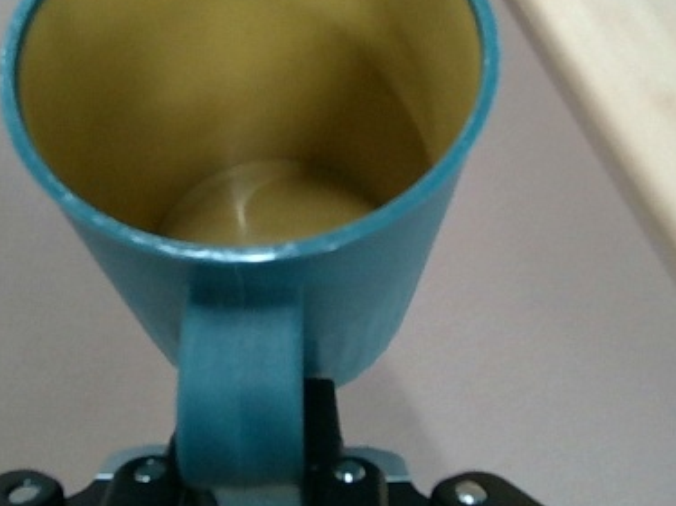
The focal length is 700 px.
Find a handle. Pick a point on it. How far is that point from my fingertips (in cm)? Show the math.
Where the fingertips would meet: pixel (263, 447), depth: about 16.4 cm
Handle: pixel (239, 351), depth: about 10.5 cm
Forward = object depth - fingertip depth = 10.5 - 16.4 = -5.9 cm
Right of the fingertips: about 0.0 cm
Down from the fingertips: about -3.7 cm
Total distance = sqrt(forward^2 + right^2 + down^2) = sqrt((-5.9)^2 + 0.0^2 + (-3.7)^2) = 7.0 cm
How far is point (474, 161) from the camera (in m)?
0.297
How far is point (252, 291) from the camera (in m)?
0.108
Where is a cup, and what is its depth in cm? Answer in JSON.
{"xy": [248, 71], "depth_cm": 17.3}
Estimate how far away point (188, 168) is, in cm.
19.4
